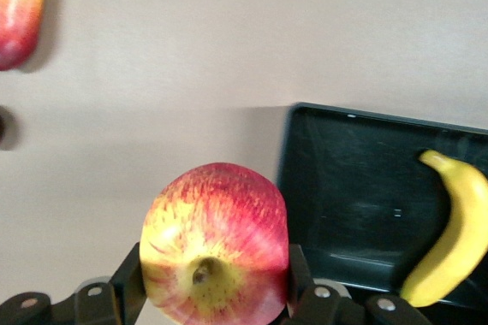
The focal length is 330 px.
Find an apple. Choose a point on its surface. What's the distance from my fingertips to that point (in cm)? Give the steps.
Where the fingertips would meet: pixel (217, 269), depth ≈ 16.4 cm
Apple: pixel (215, 238), depth ≈ 12.8 cm
Forward = object depth - fingertip depth = 12.8 - 16.4 = -3.6 cm
Right of the fingertips ≈ 0.2 cm
Down from the fingertips ≈ -2.6 cm
Distance = √(forward² + right² + down²) = √((-3.6)² + 0.2² + (-2.6)²) = 4.4 cm
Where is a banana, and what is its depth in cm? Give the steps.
Pixel: (464, 242)
Edges: (443, 297), (462, 162)
Size in the image = √((462 - 443)² + (297 - 162)²) = 136 px
True size ≈ 16.1 cm
Depth = focal length × true size / size in the image = 330 × 16.1 / 136 = 39.1 cm
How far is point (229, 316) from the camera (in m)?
0.13
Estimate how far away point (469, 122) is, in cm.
38.0
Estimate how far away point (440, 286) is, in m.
0.38
